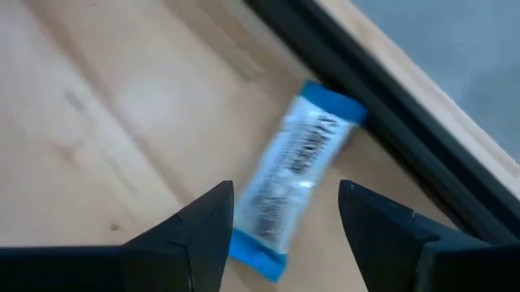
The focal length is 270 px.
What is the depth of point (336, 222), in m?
0.130
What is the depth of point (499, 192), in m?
0.113
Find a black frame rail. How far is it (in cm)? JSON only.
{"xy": [382, 130], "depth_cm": 12.6}
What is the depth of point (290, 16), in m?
0.129
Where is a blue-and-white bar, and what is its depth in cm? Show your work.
Pixel: (294, 182)
Edges: (245, 263), (337, 92)
Span in the image = sqrt((337 - 245)**2 + (263 - 92)**2) = 194 px
Physical span ~ 9.2 cm
Distance from the camera = focal length * physical span / span in the image = 270 * 9.2 / 194 = 12.8 cm
